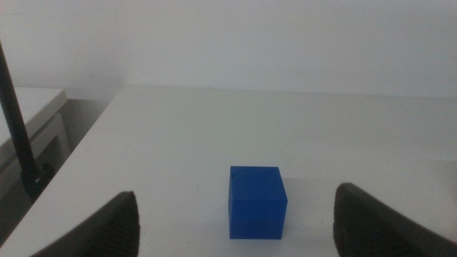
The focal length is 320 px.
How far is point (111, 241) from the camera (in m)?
0.094
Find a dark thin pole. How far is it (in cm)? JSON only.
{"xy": [18, 132], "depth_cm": 43.2}
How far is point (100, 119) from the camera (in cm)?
52.3
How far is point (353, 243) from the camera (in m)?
0.103
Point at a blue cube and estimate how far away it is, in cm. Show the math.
Location: (257, 202)
Edge pixels: (258, 166), (258, 238)
Size in pixels = 238 - 166 = 72 px
Real size ≈ 6.9 cm
Distance from the camera = focal length * real size / size in pixels = 320 * 6.9 / 72 = 30.7 cm
